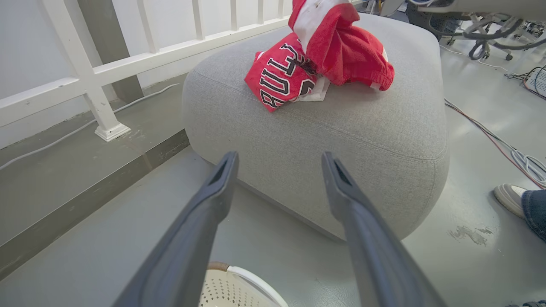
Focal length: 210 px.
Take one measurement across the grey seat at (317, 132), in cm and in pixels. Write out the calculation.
Real span ≈ 54.4 cm
Edges: (191, 146), (446, 119)
Apparent span = √((446 − 191)² + (146 − 119)²) = 256 px
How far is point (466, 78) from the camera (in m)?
1.575
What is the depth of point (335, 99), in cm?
35.2
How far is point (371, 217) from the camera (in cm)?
7.1
